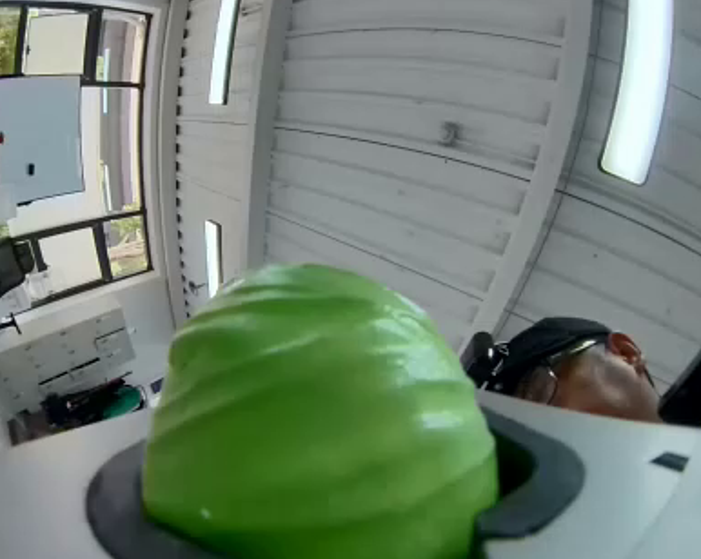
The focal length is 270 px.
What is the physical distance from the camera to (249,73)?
74.20 inches

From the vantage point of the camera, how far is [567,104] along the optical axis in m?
0.93

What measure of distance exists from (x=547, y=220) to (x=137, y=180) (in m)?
4.37

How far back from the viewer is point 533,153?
1179mm

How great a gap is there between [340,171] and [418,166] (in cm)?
55.3

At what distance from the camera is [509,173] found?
1276 mm

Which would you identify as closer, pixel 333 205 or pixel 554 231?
pixel 554 231

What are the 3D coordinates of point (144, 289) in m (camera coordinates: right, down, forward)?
(-2.975, 0.186, 3.352)

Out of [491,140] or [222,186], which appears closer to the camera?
[491,140]

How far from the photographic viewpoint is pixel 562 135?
988 mm

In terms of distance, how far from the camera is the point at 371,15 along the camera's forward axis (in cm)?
127.6

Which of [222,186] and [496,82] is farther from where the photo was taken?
[222,186]

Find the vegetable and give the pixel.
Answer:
[309,423]

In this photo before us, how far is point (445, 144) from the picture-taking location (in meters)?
1.38

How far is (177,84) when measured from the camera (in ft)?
8.02

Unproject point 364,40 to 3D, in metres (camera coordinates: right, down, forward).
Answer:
(0.108, -1.506, 1.366)

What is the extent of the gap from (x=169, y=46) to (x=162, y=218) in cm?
219.7

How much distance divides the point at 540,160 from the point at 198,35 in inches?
135.82
